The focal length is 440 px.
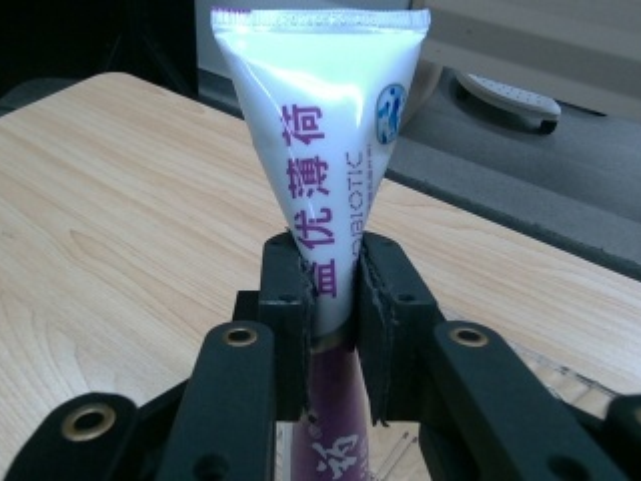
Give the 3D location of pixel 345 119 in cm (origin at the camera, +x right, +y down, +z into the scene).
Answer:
(0.5, -2.3, 8.3)

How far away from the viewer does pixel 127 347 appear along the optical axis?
222 millimetres

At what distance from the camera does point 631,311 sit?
285mm

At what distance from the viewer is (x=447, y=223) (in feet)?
1.060

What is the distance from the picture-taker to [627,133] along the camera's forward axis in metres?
1.709

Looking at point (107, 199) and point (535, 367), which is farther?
point (107, 199)

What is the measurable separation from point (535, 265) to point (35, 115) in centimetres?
41.7

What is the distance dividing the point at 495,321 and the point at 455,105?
1608mm

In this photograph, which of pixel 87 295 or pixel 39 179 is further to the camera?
pixel 39 179

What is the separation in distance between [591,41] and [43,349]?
122.2 cm

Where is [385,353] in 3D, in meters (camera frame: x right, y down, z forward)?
(0.011, 0.020, 0.079)

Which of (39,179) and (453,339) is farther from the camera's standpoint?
(39,179)

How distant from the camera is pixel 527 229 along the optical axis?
4.125 feet

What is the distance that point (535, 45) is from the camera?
1082 millimetres

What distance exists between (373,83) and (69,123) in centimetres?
36.1

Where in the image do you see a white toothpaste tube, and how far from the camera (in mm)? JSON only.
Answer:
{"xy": [317, 121], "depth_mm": 83}

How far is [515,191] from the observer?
1374 mm

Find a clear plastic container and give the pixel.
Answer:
(387,445)

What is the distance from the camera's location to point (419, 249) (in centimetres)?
30.1
